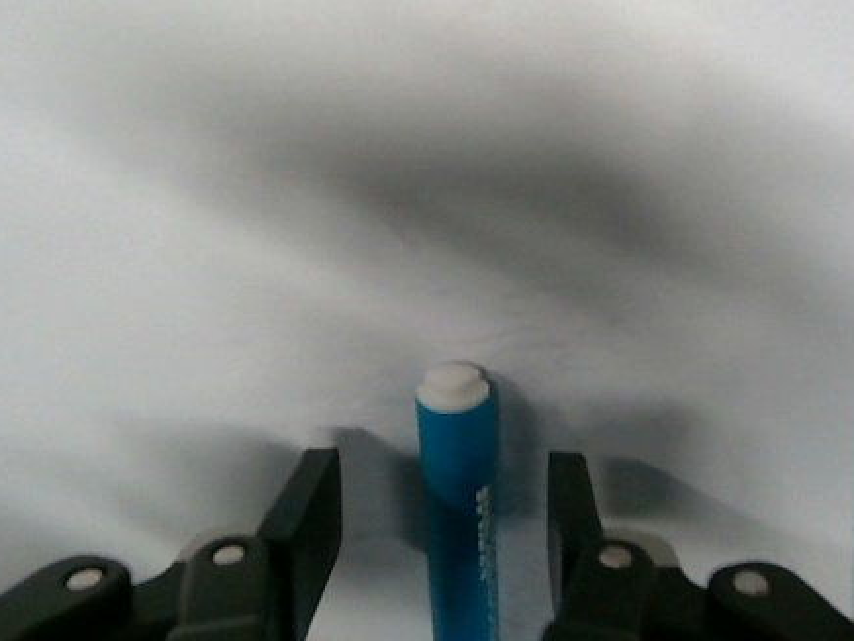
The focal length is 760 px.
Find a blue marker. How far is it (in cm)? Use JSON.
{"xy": [457, 404], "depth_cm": 15.4}
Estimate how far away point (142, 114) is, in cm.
15.9
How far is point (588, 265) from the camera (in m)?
0.160
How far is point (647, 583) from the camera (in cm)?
11.0
